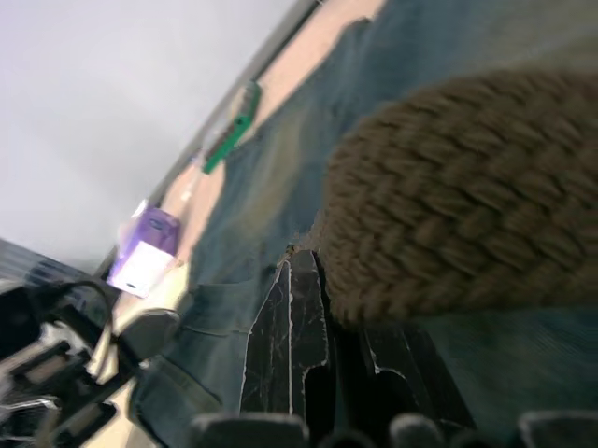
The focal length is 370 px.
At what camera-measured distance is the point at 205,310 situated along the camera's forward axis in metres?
0.319

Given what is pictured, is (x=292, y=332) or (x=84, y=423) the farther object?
(x=84, y=423)

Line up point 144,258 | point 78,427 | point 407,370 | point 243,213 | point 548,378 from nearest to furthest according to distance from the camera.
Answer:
point 407,370 < point 548,378 < point 78,427 < point 243,213 < point 144,258

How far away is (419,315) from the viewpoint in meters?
0.057

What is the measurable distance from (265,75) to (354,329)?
25.84 inches

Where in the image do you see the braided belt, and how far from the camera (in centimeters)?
(448, 215), 5.7 centimeters

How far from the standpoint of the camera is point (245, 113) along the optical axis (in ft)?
1.865

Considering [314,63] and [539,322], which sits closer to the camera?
[539,322]

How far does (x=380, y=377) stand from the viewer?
2.37 inches

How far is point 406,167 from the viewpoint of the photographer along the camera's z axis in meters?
0.058

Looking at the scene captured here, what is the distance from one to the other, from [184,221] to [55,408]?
0.444 metres

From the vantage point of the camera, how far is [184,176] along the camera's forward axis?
2.684 ft

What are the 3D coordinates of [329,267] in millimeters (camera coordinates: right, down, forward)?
(6, 8, 70)

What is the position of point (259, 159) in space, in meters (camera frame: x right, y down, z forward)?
(-0.049, -0.077, 0.437)

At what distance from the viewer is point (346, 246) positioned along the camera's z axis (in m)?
0.063

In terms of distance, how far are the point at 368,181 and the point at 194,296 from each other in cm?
31.6

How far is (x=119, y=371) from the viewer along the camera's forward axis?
0.245 meters
